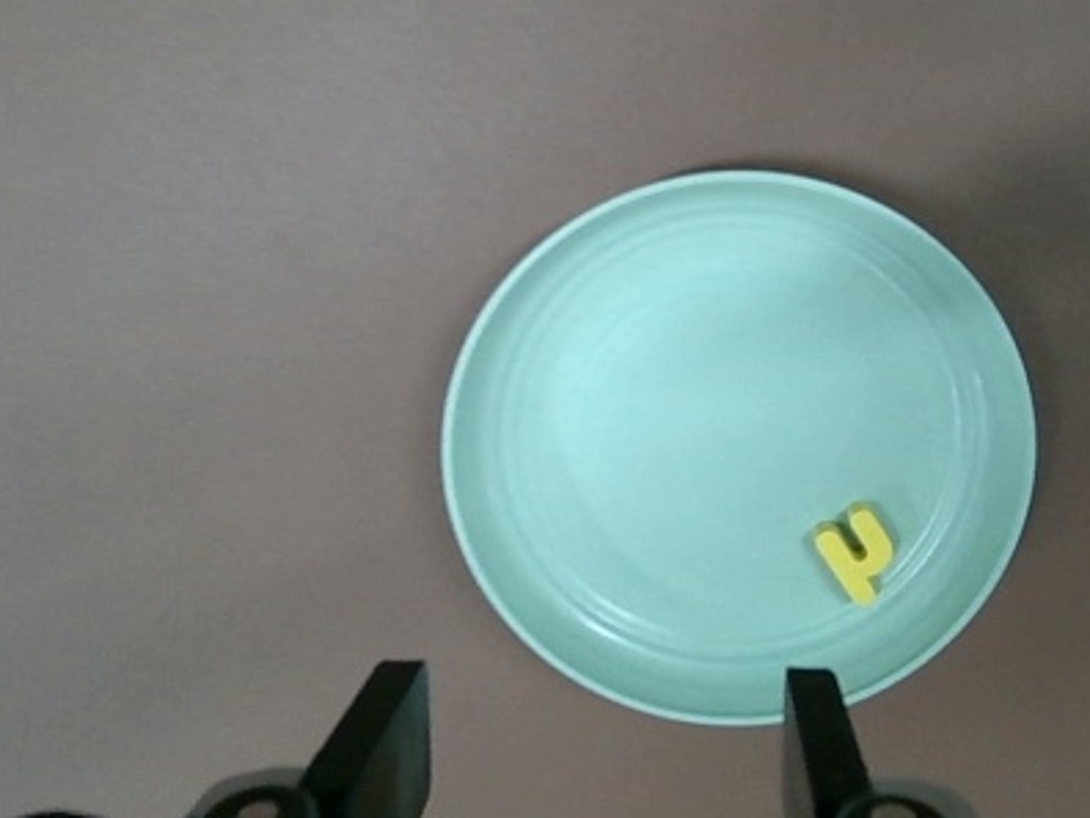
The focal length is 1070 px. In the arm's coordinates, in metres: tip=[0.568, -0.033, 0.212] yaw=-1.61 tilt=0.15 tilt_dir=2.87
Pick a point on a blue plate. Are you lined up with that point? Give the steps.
Blue plate: at (728, 362)
Where the gripper would land: (663, 379)
Offset right in the image ≈ 0.022 m
Offset up in the image ≈ 0.006 m
Image right, in the arm's axes = (cos(yaw), sin(yaw)) = (cos(-1.61), sin(-1.61)) = (-0.039, -0.999)
Image up, in the arm's axes = (-sin(yaw), cos(yaw)) = (0.999, -0.039)
Move = offset right * image right + offset up * image up = 0.022 * (-0.039, -0.999) + 0.006 * (0.999, -0.039) = (0.005, -0.022) m
New position = tip + move = (0.568, -0.033) + (0.005, -0.022) = (0.573, -0.055) m
Length of the move = sqrt(0.005^2 + (-0.022)^2) = 0.023 m
Lined up (within 0.02 m)? 0.023 >= 0.02, so no
